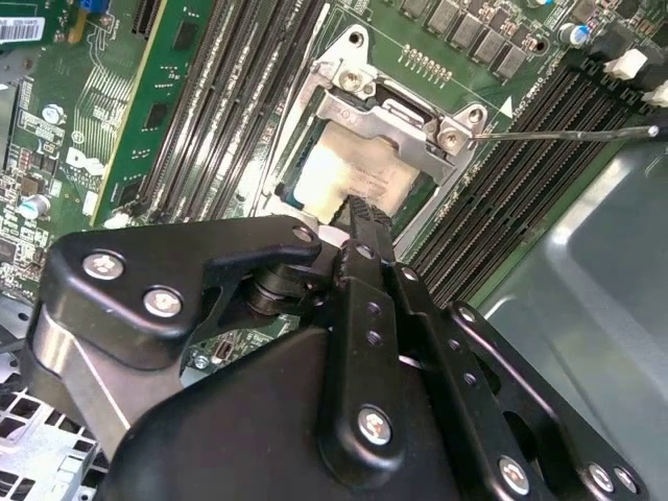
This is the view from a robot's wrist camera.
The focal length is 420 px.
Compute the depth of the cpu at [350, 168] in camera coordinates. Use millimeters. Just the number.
169

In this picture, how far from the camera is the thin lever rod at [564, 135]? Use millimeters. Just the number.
121

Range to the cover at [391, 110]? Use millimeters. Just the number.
161

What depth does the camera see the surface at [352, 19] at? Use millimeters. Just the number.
149

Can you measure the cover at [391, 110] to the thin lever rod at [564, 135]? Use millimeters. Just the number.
64

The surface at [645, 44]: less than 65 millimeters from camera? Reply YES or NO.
NO

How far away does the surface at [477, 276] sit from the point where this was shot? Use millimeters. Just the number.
202

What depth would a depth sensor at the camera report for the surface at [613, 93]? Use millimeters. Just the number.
150

